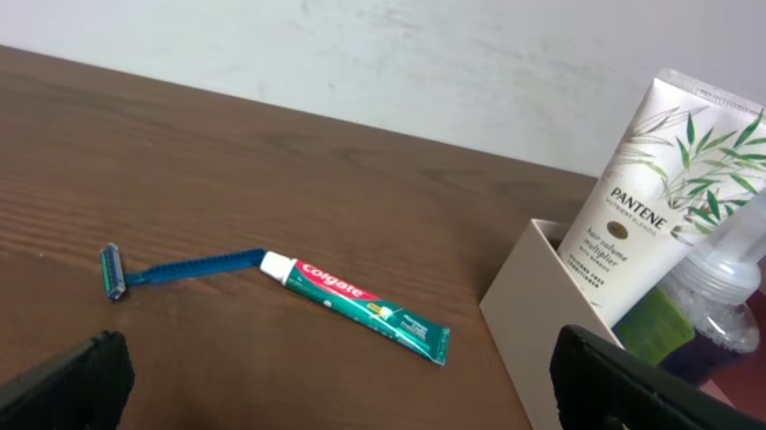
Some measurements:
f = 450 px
jaw tip to the razor distance - 9.9 inches
viewer distance to the bottle at x=688, y=329 - 10.1 inches
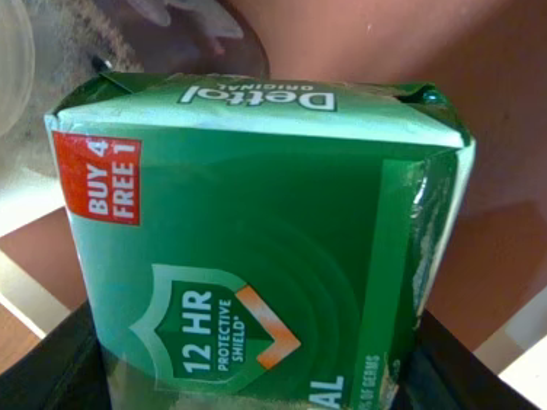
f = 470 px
jaw tip to the green soap carton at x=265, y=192 distance - 1.9 inches
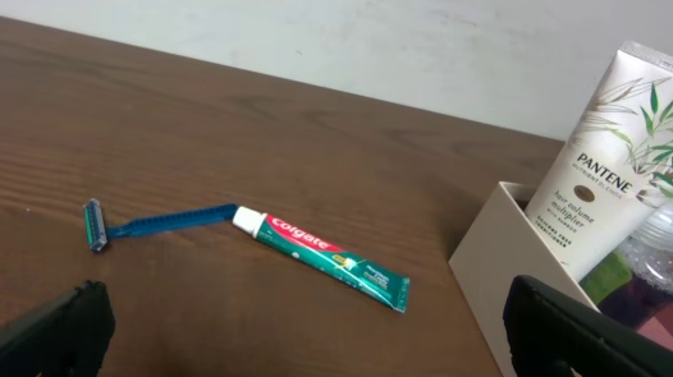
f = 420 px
jaw tip to the tube at x=632, y=153 distance - 9.3 inches
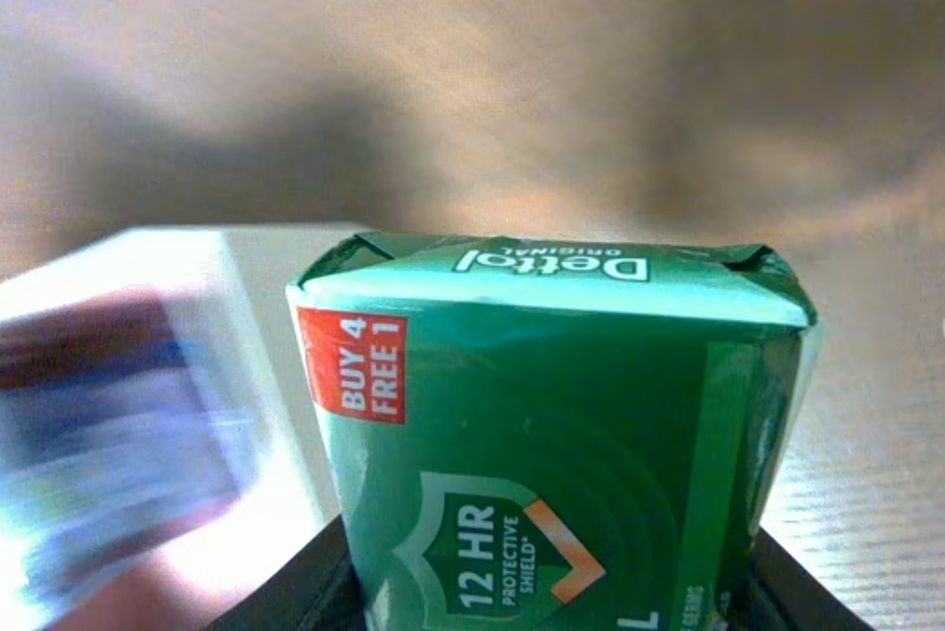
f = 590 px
jaw tip to the green soap carton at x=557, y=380 distance - 1.9 inches
